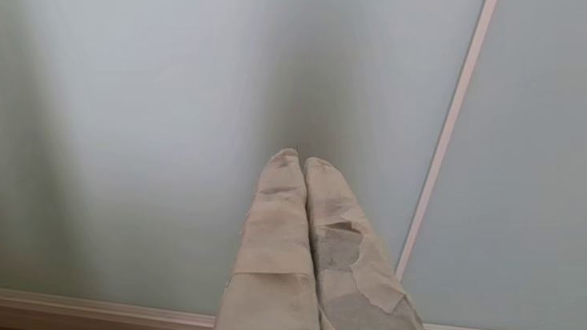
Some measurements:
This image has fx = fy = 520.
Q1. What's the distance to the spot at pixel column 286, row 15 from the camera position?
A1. 58.6 cm

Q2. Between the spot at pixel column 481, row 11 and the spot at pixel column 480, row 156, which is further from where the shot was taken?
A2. The spot at pixel column 480, row 156

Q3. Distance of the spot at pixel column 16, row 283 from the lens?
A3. 87.0 cm

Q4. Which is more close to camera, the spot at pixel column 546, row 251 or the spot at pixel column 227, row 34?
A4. The spot at pixel column 227, row 34

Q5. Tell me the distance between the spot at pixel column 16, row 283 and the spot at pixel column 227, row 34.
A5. 61.3 cm

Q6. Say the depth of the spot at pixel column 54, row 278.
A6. 85.9 cm

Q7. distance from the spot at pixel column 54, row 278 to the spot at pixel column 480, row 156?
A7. 70.9 cm

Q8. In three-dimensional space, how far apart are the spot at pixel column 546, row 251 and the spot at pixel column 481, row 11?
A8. 39.2 cm

